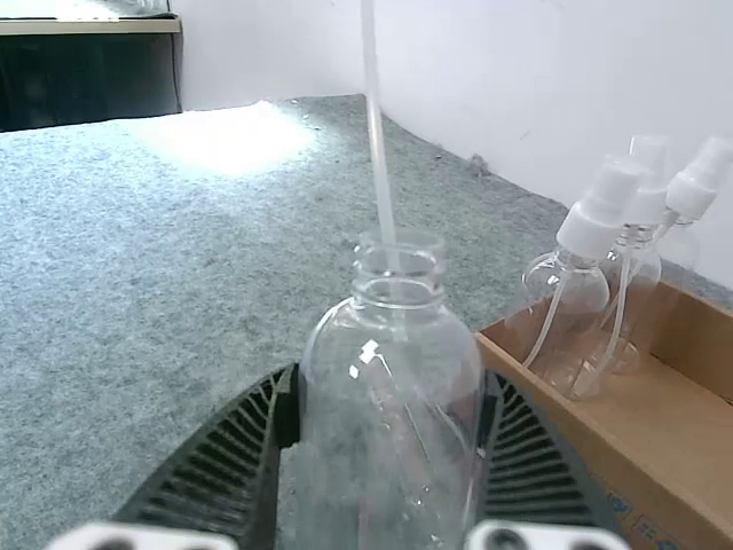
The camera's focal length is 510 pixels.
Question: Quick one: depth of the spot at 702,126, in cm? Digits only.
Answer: 45.5

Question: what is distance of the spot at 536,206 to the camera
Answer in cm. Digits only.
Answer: 55.9

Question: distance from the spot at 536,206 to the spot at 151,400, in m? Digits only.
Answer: 0.433

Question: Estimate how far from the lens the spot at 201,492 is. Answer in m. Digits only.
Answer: 0.088

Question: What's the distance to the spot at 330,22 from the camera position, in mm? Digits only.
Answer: 807

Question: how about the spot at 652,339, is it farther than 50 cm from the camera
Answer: no

